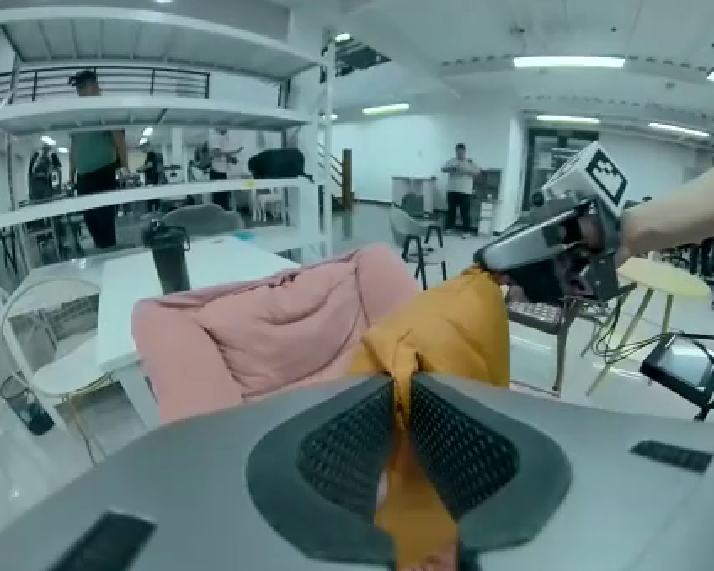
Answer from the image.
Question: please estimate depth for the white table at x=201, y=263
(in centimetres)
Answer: 91 cm

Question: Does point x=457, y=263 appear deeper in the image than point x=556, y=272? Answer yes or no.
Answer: yes

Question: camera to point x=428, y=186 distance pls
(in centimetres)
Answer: 445 cm

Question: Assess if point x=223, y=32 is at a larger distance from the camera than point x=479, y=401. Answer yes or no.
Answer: yes

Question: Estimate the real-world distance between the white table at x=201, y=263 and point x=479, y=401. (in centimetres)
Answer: 105 cm

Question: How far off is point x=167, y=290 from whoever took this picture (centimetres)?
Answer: 56 cm

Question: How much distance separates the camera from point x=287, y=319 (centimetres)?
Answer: 54 cm

